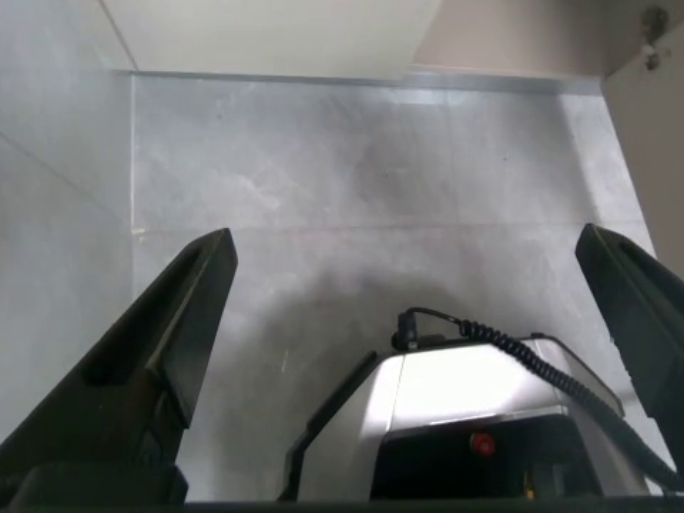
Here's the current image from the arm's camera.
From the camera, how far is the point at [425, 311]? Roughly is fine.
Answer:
Roughly 62 centimeters.
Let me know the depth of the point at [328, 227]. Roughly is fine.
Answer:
Approximately 83 centimeters.
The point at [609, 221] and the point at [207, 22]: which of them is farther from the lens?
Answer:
The point at [609, 221] is the more distant one.
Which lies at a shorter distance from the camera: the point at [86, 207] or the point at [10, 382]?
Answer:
The closer one is the point at [10, 382].
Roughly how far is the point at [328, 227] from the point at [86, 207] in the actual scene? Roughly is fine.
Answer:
Roughly 38 centimeters in a straight line.
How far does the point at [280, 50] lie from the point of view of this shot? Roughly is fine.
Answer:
Somewhere near 67 centimeters.
